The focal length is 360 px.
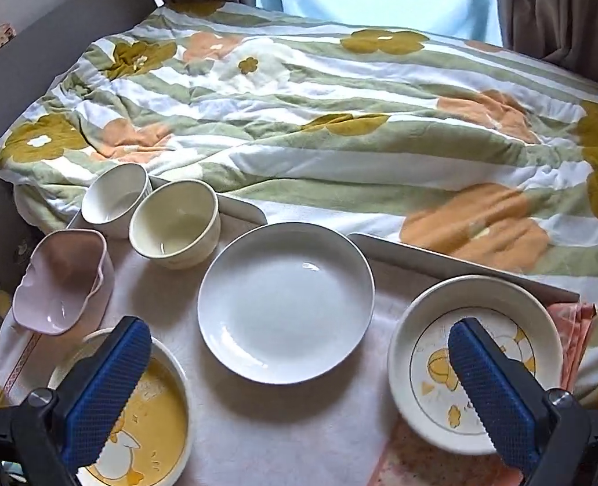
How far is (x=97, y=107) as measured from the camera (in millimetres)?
953

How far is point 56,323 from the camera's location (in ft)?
1.30

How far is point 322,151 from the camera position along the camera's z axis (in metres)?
0.68

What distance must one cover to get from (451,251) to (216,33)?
1.17m

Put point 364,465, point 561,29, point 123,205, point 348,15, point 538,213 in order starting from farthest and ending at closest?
point 348,15, point 561,29, point 538,213, point 123,205, point 364,465

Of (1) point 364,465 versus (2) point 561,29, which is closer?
(1) point 364,465

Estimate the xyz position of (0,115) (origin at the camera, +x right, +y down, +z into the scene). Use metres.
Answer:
(-1.054, -0.424, 0.862)

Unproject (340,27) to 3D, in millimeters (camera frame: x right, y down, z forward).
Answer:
(149, -757, 1089)

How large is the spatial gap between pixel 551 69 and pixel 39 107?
169.7 centimetres

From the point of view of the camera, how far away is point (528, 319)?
0.30 m

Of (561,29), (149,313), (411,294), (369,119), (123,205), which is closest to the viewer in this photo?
(411,294)

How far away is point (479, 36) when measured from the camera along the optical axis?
3.620 ft

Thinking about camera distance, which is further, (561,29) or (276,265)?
(561,29)

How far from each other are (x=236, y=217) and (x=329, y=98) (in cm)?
56.1

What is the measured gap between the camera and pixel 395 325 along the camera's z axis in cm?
34.4

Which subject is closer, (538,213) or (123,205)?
(123,205)

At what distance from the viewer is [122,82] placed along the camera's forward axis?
99.6 cm

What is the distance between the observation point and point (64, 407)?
0.226 feet

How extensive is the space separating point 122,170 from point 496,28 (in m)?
1.39

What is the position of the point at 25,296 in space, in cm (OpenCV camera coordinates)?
(-36.8, 7.9, 37.4)

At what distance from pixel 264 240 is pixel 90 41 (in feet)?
4.40

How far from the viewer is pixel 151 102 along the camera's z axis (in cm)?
97.4

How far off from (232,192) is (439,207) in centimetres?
41.6
